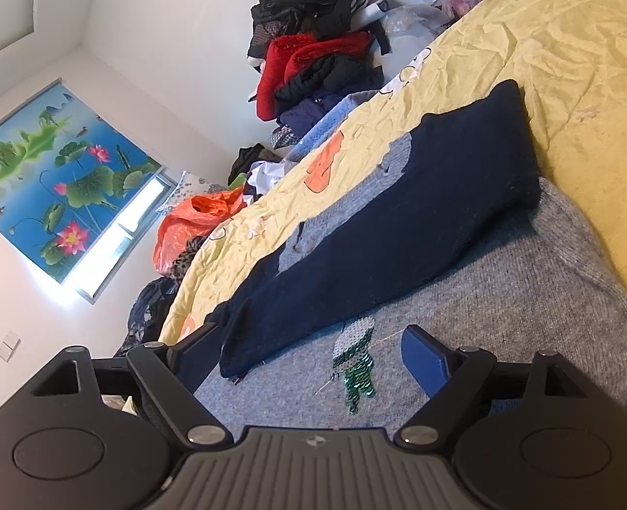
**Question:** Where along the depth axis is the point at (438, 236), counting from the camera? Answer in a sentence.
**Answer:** It's about 0.19 m away.

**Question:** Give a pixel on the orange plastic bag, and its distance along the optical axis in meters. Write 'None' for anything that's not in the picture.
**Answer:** (194, 220), 1.01 m

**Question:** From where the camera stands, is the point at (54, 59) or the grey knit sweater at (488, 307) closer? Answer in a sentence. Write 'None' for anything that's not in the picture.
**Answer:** The nearer one is the grey knit sweater at (488, 307).

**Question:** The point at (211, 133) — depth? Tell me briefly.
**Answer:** Roughly 2.86 m.

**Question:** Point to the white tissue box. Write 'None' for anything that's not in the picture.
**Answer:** None

